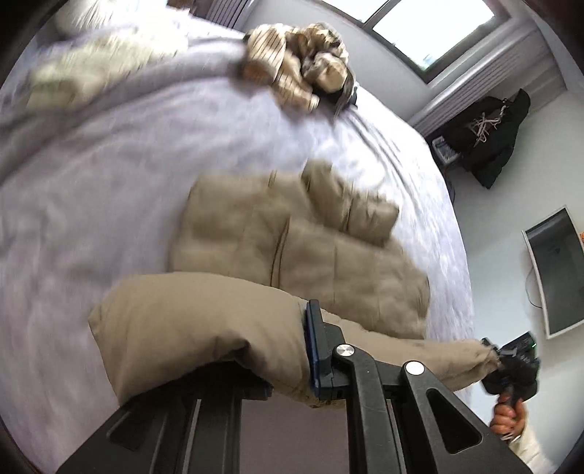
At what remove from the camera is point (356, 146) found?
0.658 m

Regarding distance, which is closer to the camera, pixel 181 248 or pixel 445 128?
pixel 181 248

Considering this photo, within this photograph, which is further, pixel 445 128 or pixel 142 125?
pixel 445 128

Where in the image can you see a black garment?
(489, 134)

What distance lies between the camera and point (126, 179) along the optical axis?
270mm

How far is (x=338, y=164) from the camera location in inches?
21.81

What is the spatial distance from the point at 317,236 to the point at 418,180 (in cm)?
72.4

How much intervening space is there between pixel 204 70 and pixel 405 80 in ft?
4.973

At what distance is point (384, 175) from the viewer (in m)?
0.669

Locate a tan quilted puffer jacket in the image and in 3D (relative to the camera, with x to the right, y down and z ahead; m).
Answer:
[292, 240], at (-0.003, -0.009, 0.324)

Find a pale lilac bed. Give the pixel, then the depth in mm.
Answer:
(110,182), 252 mm

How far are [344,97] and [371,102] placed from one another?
19.63 inches

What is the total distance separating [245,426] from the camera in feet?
0.652

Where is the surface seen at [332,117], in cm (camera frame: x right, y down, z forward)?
(12.9, -43.7, 66.7)

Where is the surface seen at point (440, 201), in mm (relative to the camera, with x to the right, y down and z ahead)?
(653, -203, 840)

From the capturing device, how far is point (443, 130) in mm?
1355

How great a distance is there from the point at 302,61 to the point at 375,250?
71.8 cm

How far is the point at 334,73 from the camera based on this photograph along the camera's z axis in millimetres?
592

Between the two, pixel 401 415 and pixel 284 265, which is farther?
pixel 284 265

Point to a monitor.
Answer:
[554,273]

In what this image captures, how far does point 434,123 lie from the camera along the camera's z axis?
1.328 metres
